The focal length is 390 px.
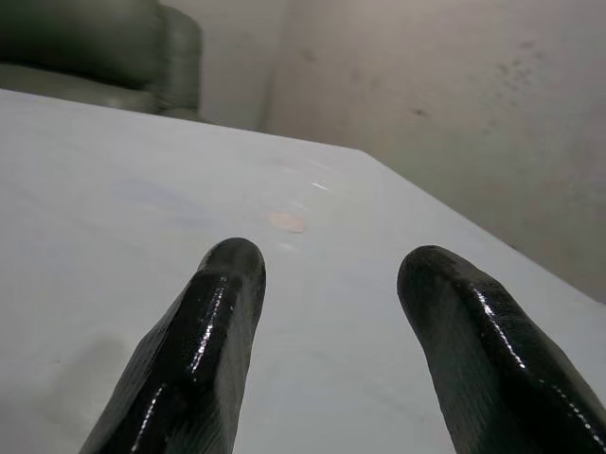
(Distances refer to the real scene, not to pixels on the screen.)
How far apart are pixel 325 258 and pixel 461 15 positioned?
2.750 feet

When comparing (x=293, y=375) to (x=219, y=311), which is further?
(x=293, y=375)

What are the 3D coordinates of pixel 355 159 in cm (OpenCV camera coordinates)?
(10.0, -14.0, 81.3)

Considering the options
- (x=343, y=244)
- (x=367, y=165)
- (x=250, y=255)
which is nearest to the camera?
(x=250, y=255)

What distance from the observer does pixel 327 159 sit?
0.755m

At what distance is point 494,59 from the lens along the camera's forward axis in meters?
0.859

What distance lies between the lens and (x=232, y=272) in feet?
0.250

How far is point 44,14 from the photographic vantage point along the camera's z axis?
99.7 centimetres

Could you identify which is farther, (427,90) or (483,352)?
(427,90)

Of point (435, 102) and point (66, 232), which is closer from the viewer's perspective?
point (66, 232)

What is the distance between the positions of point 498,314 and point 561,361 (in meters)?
0.011

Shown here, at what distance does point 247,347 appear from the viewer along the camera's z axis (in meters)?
0.079

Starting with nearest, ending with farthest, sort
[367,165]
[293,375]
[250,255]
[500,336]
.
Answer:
[500,336] → [250,255] → [293,375] → [367,165]

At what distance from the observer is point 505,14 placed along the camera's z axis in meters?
0.848

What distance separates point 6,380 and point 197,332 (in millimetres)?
164

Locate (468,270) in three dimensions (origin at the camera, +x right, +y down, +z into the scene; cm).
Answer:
(3.4, 1.0, 8.2)

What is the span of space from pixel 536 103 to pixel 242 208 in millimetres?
740

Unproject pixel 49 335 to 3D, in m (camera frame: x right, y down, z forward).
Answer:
(-0.132, 0.056, 0.194)

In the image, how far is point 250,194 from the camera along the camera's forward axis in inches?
17.97

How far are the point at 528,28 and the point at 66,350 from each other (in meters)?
1.000

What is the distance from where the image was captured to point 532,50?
825mm

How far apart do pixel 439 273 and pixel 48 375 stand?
7.19 inches

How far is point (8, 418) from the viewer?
153mm
